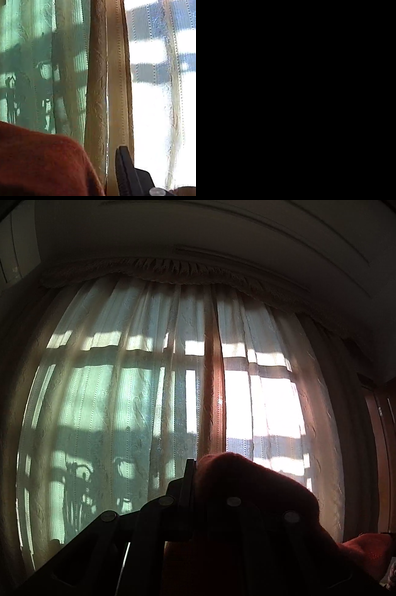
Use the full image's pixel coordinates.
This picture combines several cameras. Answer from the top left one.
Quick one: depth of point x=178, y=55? approximately 55.8 cm
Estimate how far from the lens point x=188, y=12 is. approximately 53.3 cm
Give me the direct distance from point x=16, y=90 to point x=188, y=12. approximately 72.9 cm
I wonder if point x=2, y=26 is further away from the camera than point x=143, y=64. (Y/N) Y
